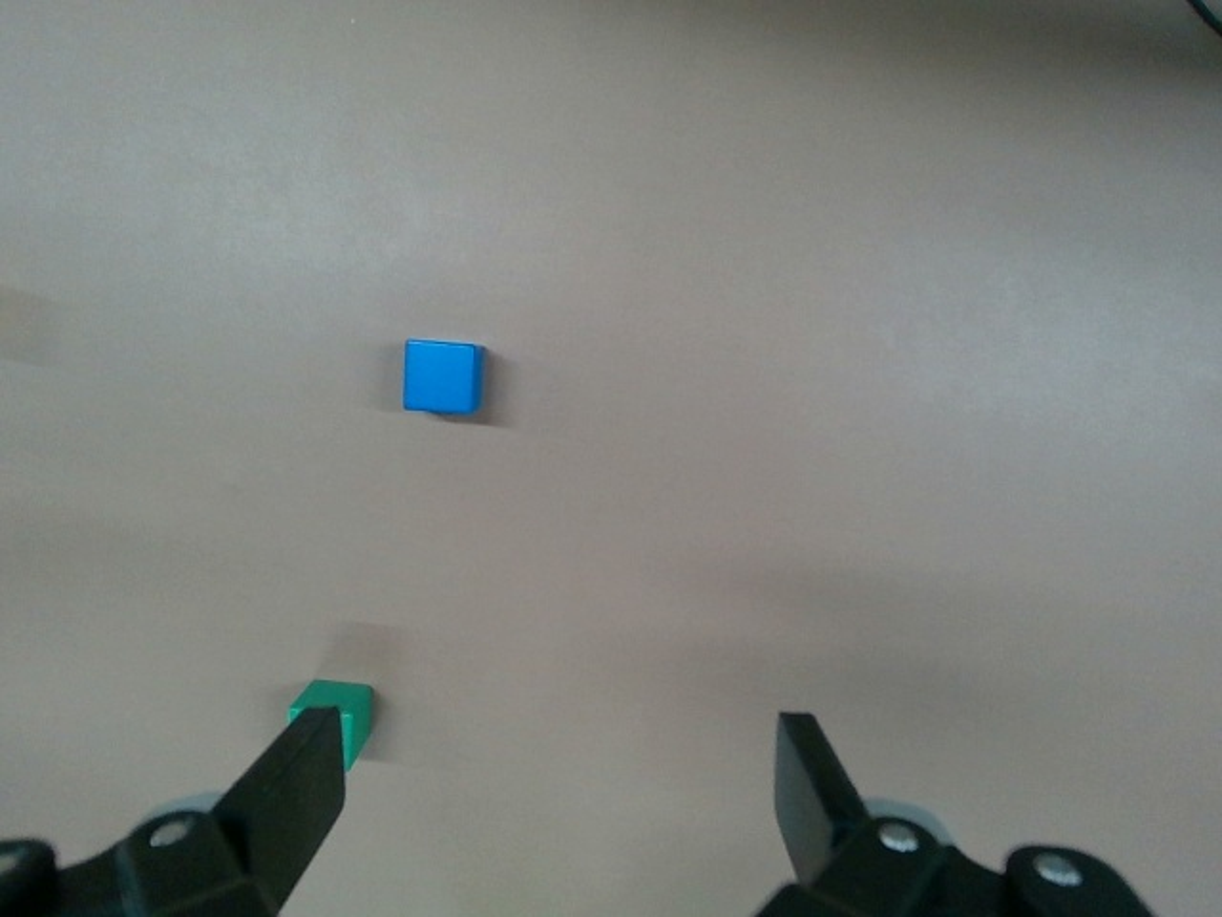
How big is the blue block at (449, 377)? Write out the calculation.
Real size ≈ 5.4 cm
Edge pixels: (406, 375), (482, 379)
Apparent size = √((482 − 406)² + (379 − 375)²) = 76 px
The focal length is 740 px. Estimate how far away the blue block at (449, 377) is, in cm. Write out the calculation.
Distance = focal length × real size / apparent size = 740 × 5.4 / 76 = 52.6 cm
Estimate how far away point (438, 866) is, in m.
0.63
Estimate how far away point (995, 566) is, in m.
0.61
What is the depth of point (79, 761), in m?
0.61
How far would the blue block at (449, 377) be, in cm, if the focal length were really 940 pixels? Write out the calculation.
Distance = focal length × real size / apparent size = 940 × 5.4 / 76 = 66.8 cm
